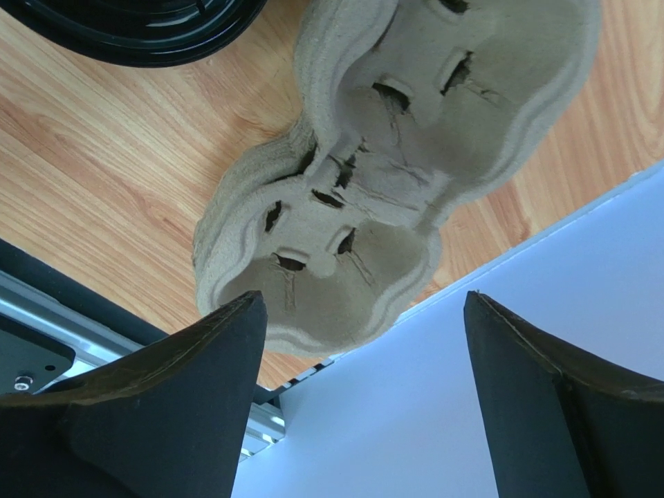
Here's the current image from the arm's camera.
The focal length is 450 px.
the spot at (422,158) camera distance ... 19.4 cm.
nearer of the spot at (606,371) and the black cup located at (137,26) ... The spot at (606,371).
real distance the black cup located at (137,26) to the spot at (606,371) ... 15.4 cm.
depth reading for the spot at (3,75) ... 20.9 cm.
the spot at (137,277) distance to camera ... 29.5 cm.
distant one of the spot at (50,181), the spot at (608,356) ... The spot at (608,356).
